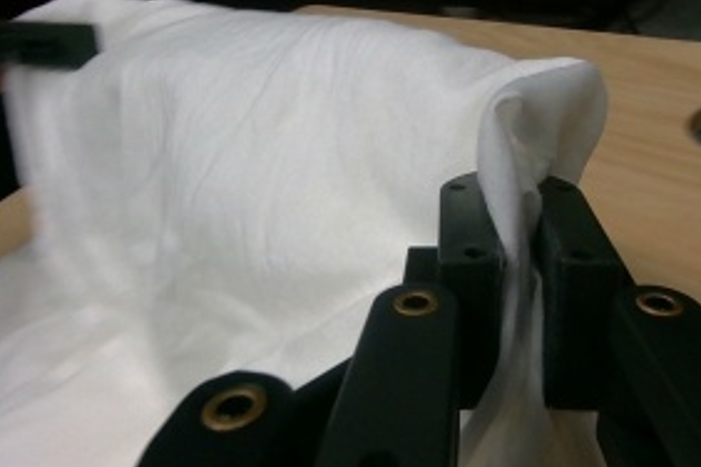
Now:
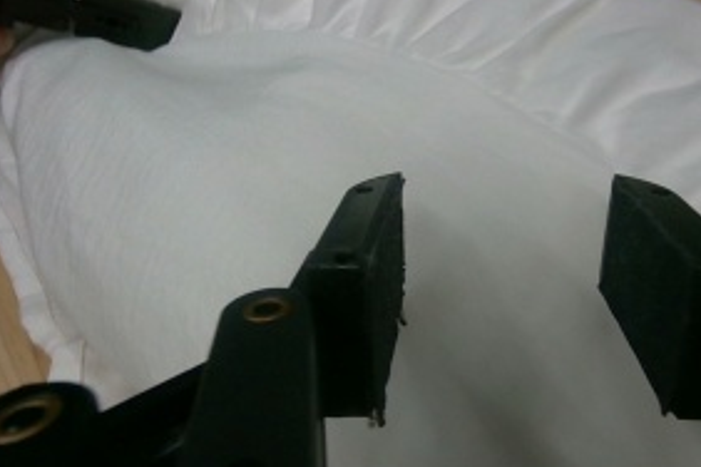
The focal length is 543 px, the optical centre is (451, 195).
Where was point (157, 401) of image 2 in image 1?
on the gripper
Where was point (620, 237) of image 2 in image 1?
on the gripper
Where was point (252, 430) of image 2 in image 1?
on the gripper
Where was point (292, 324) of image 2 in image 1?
on the gripper
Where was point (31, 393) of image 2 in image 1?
on the gripper
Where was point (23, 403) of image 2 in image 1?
on the gripper
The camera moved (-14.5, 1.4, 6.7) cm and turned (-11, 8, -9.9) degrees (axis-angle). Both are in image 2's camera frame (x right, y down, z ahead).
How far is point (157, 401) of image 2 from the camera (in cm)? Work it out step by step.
In image 1: it moves with the camera, so can't triangulate
Depth by eye ≈ 6.5 cm
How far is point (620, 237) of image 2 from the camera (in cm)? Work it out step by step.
In image 1: it moves with the camera, so can't triangulate
Depth by eye ≈ 9.9 cm
